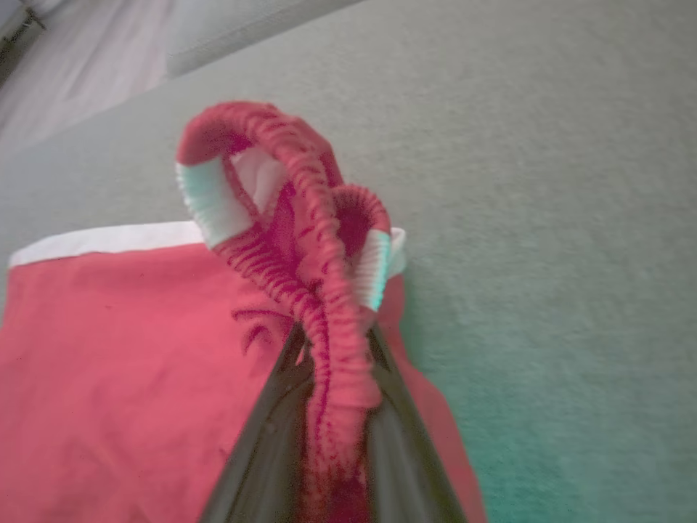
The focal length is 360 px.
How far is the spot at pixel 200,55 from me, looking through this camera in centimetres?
46.7 cm

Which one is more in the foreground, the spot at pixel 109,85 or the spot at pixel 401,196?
the spot at pixel 401,196

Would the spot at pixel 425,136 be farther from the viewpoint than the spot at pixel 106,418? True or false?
true

